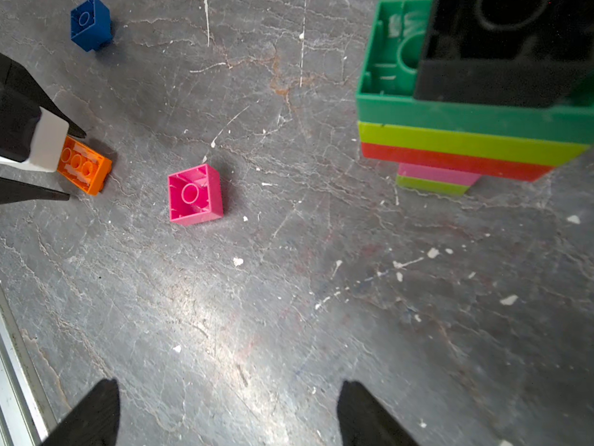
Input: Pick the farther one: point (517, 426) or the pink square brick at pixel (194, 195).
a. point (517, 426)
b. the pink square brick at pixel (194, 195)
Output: b
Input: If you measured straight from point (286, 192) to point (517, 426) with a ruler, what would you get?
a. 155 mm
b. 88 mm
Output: a
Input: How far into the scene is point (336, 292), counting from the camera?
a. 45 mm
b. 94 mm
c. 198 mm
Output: c
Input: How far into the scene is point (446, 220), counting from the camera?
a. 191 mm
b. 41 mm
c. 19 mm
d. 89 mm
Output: a
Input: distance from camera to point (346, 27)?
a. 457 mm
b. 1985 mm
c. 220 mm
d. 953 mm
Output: c
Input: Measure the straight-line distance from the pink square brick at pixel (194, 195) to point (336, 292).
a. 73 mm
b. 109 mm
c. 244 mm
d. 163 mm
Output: b
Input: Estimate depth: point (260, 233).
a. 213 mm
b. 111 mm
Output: a
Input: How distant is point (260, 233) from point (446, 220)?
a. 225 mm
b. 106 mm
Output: b
